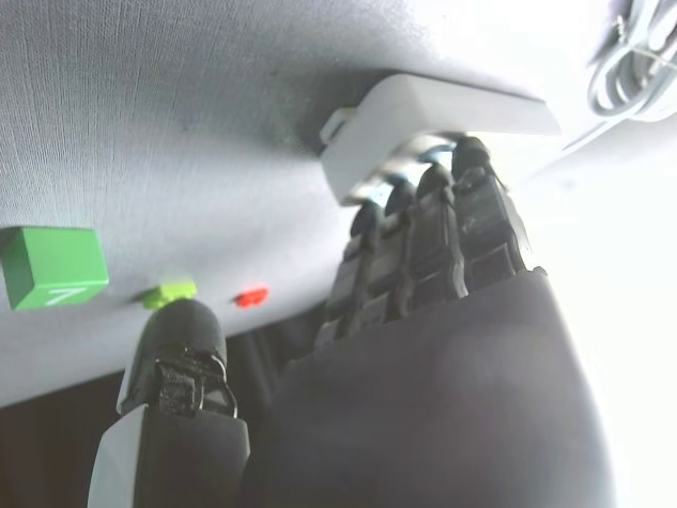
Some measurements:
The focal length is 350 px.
**Checking: how far is the surface at <14, 421> from my camera right now? Tell me briefly.**
480 millimeters, roughly.

**Kindly provide the distance between the surface at <263, 105> and the surface at <89, 329>. Answer in a sentence.**
The distance is about 280 millimeters.

**depth from camera for the surface at <303, 210>
Answer in a sentence.**
I'd estimate 252 millimeters.

**Farther one, the surface at <263, 105> or the surface at <67, 134>? Tell me briefly.**
Looks like the surface at <263, 105>.

**whats closer to the camera the surface at <89, 329> or the surface at <121, 344>
Tell me briefly.**
the surface at <89, 329>

**Taking depth into account, what's the distance between the surface at <121, 344> and the surface at <67, 134>? Tell me briefly.**
Around 365 millimeters.

**Depth to the surface at <636, 14>, please. Answer in a sentence.**
The surface at <636, 14> sits about 159 millimeters away.

